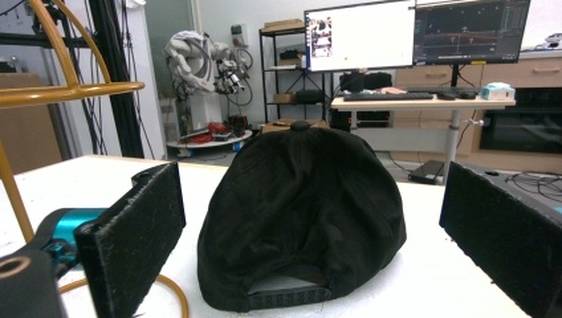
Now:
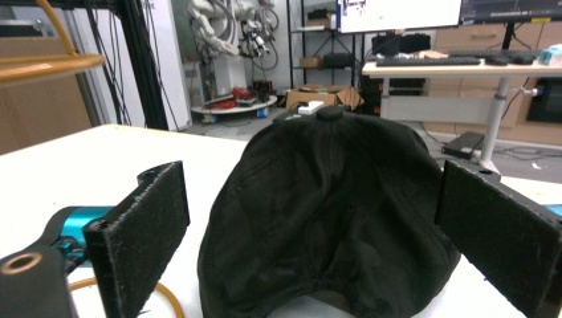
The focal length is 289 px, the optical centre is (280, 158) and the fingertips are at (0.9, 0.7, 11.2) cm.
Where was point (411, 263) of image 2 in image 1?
[366, 237]
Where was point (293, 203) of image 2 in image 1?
[275, 192]
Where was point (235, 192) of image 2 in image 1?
[229, 186]
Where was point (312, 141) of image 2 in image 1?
[287, 145]
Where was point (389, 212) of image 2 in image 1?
[348, 202]
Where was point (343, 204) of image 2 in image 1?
[313, 197]
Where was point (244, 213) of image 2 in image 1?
[237, 202]
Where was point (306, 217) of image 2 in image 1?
[286, 201]
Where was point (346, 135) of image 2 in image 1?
[313, 142]
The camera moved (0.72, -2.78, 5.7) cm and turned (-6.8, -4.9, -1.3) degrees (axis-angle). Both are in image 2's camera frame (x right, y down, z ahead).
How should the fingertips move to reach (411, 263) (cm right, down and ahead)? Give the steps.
In image 1: (366, 237)
Lens distortion: small
Without the rotation = (366, 237) rotated by (6.8, 4.9, 1.3) degrees = (390, 205)
Shift in y = 205 - 263 = -58 px
Pixels from centre = 205 - 158 = 47 px
Depth = (focal length * move down - pixels from centre * move ahead) / shift = (289 * (-2.78) - 47 * 5.7) / (-58) = (-803.42 - 267.9) / (-58) = -1071.32 / (-58) = 18.5 cm
Right of the camera = (x - centre x) * depth / focal length = (411 - 280) * 18.5 / 289 = 8.4 cm
Down from the camera = (y - centre y) * depth / focal length = (263 - 158) * 18.5 / 289 = 6.7 cm
From the fingertips = (right, down, depth) - fingertips = (8.4, 6.7, 18.5) - (0.9, 0.7, 11.2) = (7.5, 6.0, 7.3) cm
Between the fingers? no
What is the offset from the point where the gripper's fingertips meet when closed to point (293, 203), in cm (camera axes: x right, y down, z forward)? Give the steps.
In image 1: (275, 192)
Lens distortion: small
Without the rotation = (275, 192) rotated by (6.8, 4.9, 1.3) degrees = (299, 158)
Shift in y = 158 - 203 = -45 px
Pixels from centre = 158 - 158 = 0 px
Depth = (focal length * move down - pixels from centre * move ahead) / shift = (289 * (-2.78) - 0 * 5.7) / (-45) = (-803.42 - 0) / (-45) = -803.42 / (-45) = 17.9 cm
Right of the camera = (x - centre x) * depth / focal length = (293 - 280) * 17.9 / 289 = 0.8 cm
Down from the camera = (y - centre y) * depth / focal length = (203 - 158) * 17.9 / 289 = 2.8 cm
From the fingertips = (right, down, depth) - fingertips = (0.8, 2.8, 17.9) - (0.9, 0.7, 11.2) = (-0.1, 2.1, 6.7) cm
Between the fingers? no
